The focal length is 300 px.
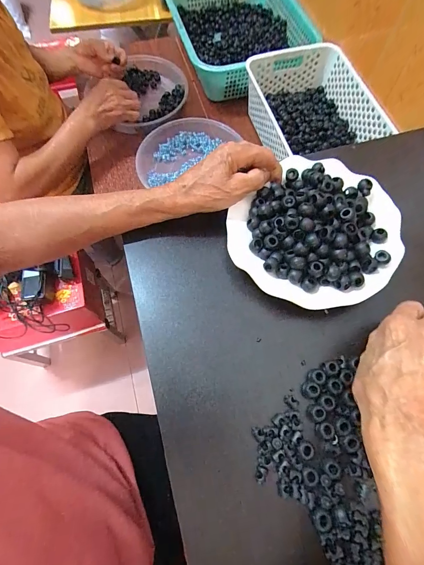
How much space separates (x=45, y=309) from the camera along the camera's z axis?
73.4 centimetres

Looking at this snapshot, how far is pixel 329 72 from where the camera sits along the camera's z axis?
24.82 inches

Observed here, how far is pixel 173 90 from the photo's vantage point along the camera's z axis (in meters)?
0.733

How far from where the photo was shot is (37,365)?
100.1 cm

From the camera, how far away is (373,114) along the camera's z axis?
0.572m

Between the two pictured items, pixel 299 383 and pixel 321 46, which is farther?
pixel 321 46

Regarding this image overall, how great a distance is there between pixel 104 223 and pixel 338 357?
0.906ft

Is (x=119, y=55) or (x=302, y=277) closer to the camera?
(x=302, y=277)

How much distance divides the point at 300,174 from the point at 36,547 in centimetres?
40.1

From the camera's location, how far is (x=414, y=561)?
0.163 metres

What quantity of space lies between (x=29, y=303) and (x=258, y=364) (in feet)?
2.017

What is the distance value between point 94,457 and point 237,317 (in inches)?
9.20

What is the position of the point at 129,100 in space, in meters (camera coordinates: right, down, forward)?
(-0.162, -0.358, 0.595)

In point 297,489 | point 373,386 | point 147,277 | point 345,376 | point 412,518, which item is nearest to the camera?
point 412,518

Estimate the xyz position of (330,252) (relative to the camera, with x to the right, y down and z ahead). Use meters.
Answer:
(0.117, -0.030, 0.298)

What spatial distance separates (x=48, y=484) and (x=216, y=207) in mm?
290

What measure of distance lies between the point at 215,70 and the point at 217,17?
0.238 metres

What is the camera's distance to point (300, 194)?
0.313 meters

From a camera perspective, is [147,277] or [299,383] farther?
[147,277]

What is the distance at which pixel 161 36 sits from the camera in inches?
33.25

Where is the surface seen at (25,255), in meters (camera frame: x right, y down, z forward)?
(-0.197, -0.029, 0.319)

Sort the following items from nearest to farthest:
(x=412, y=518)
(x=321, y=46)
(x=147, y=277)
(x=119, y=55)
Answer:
(x=412, y=518), (x=147, y=277), (x=321, y=46), (x=119, y=55)

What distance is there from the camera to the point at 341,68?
611mm
